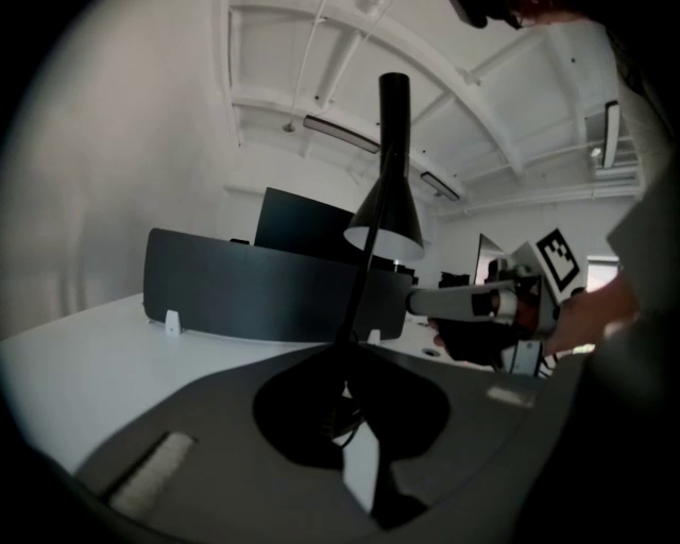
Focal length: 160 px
Looking at point (321, 336) and the table lamp at pixel (385, 219), the camera sits closer to the table lamp at pixel (385, 219).
Looking at the dark curved divider panel at pixel (245, 287) and point (462, 250), the camera sits closer to the dark curved divider panel at pixel (245, 287).
Looking at point (472, 211) and point (466, 311), the camera sits closer to point (466, 311).
Looking at point (203, 182) and point (221, 202), the camera sits closer to point (203, 182).
Seen from the camera, point (332, 169) lies at a depth of 340 cm.
